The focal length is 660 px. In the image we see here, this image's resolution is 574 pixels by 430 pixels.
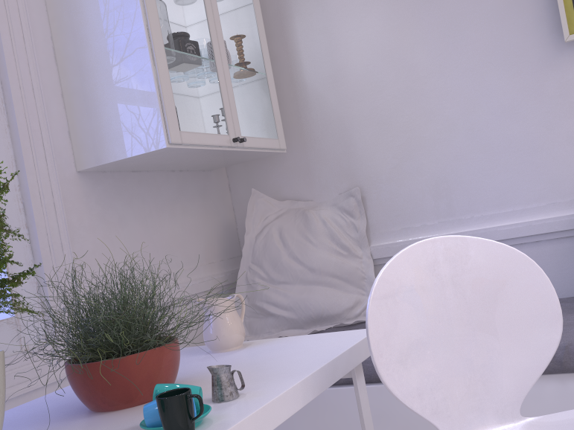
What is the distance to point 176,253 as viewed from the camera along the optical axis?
2668 mm

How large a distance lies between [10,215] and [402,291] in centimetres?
131

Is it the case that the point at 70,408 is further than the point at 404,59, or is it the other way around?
the point at 404,59

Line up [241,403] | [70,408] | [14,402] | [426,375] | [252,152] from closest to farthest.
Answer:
[241,403] → [426,375] → [70,408] → [14,402] → [252,152]

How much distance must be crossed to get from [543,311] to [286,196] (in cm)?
173

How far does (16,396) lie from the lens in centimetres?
189

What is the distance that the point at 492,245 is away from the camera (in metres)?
1.38

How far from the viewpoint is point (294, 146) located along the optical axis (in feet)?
9.64

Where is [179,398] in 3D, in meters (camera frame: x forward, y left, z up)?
(1.02, 0.16, -0.28)

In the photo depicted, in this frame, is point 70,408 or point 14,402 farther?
point 14,402

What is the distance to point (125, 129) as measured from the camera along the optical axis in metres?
2.16

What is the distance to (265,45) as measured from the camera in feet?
9.18

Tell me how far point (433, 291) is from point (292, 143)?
1685 mm

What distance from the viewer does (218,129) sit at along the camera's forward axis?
236 centimetres

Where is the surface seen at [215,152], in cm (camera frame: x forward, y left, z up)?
(242, 26, 23)

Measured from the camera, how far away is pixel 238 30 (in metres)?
2.62

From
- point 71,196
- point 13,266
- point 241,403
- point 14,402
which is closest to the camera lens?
point 241,403

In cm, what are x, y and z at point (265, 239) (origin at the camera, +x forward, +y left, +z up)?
(281, 9, -10)

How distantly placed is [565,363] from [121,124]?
152 centimetres

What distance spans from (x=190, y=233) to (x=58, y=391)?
1178mm

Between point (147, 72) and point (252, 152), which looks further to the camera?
point (252, 152)

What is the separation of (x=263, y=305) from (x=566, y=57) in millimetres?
1503

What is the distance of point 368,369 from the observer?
6.72ft
